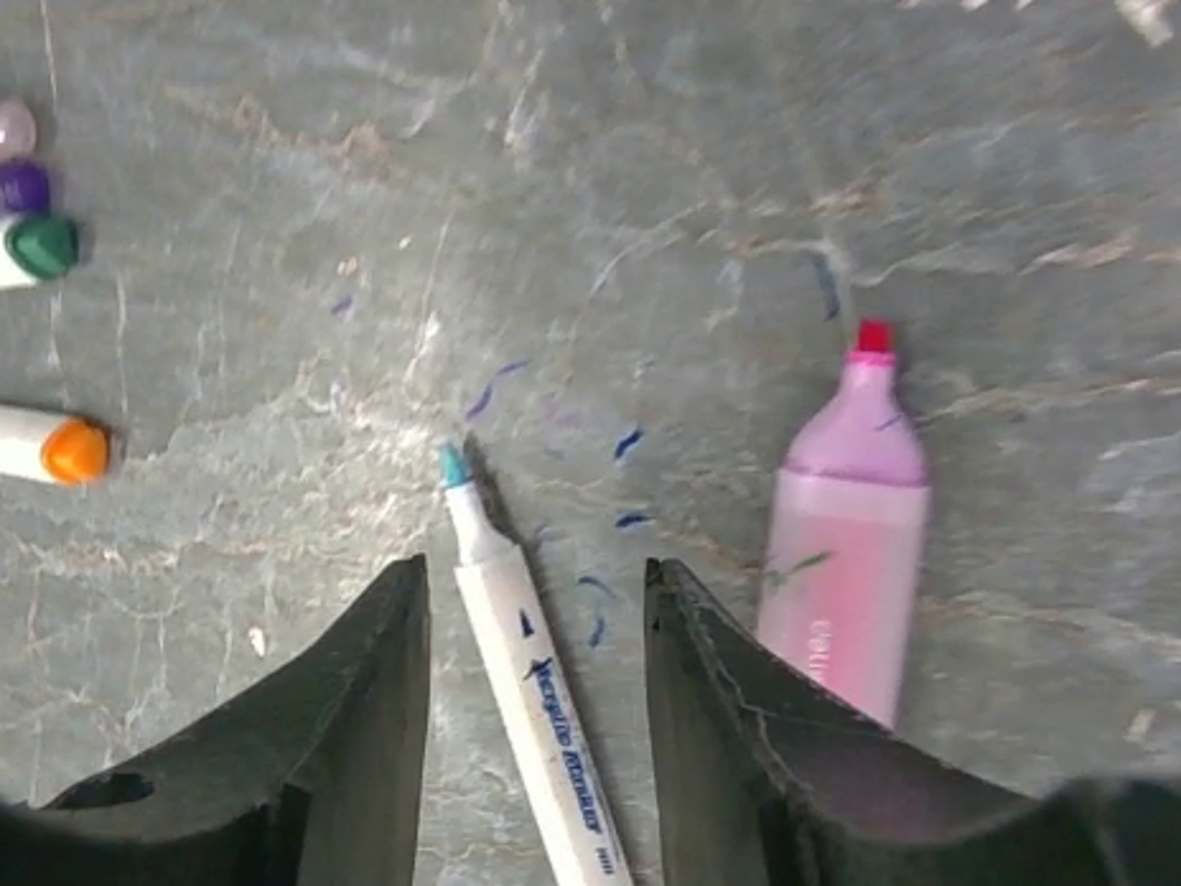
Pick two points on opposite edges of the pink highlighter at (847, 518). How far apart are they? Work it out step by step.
True span ≈ 2.3 cm
Opposite edges: (775, 509), (921, 529)
Apparent span = sqrt((921 - 775)^2 + (529 - 509)^2) = 147 px
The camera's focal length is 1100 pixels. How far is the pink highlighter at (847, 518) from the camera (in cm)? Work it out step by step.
Depth = focal length * true span / apparent span = 1100 * 2.3 / 147 = 17.2 cm
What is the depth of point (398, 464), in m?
0.20
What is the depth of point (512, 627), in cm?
19.3
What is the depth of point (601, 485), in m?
0.20
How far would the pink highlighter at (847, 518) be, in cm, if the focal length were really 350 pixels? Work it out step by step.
Depth = focal length * true span / apparent span = 350 * 2.3 / 147 = 5.5 cm
